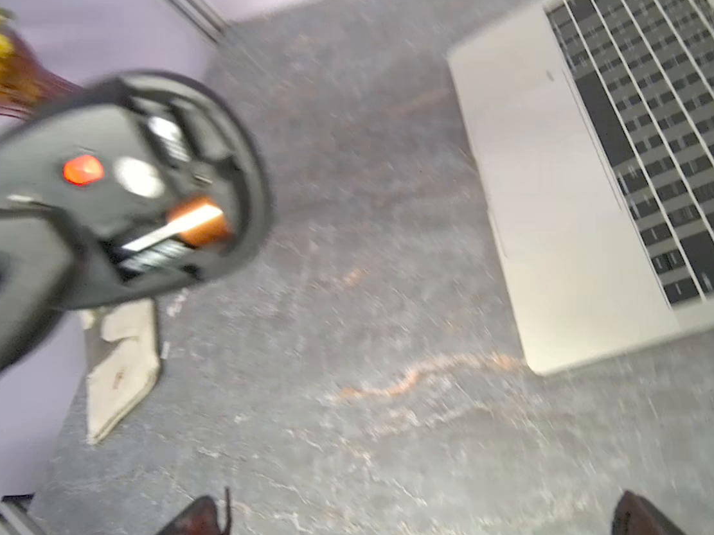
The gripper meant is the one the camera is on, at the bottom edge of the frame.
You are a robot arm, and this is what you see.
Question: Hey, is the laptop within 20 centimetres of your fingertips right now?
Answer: no

